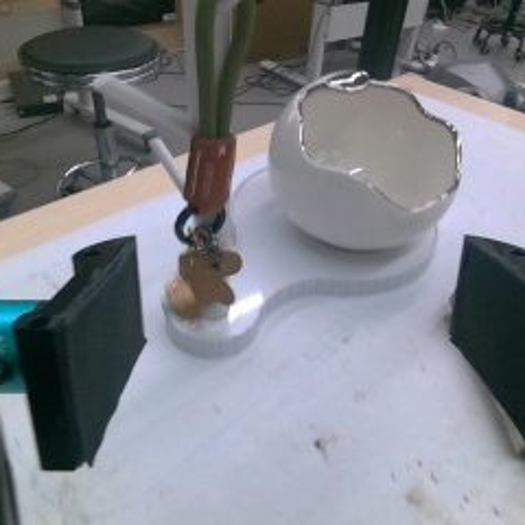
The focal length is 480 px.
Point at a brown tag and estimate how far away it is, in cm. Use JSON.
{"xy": [213, 156], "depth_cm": 22.7}
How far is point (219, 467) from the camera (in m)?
0.233
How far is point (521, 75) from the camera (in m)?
2.292
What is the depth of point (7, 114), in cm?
192.4
